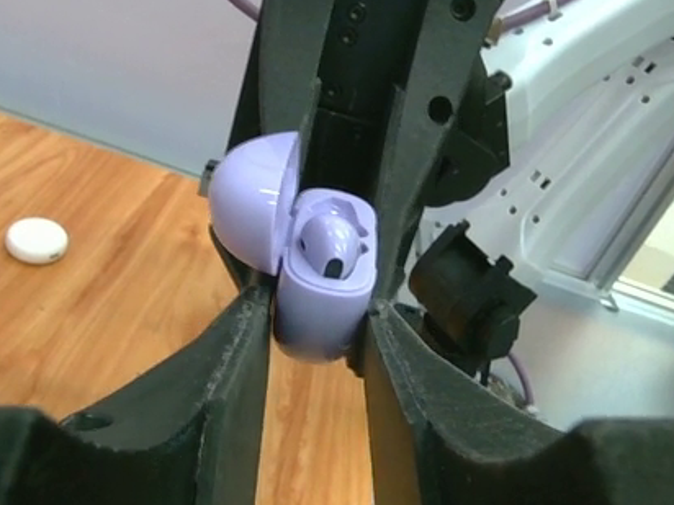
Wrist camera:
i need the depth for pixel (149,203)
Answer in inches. 25.8in.
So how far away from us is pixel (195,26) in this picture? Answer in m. 0.726m.
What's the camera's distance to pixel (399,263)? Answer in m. 0.179m.
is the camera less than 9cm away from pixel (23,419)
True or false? True.
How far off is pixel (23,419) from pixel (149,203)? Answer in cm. 64.9cm.
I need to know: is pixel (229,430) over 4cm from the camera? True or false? True.
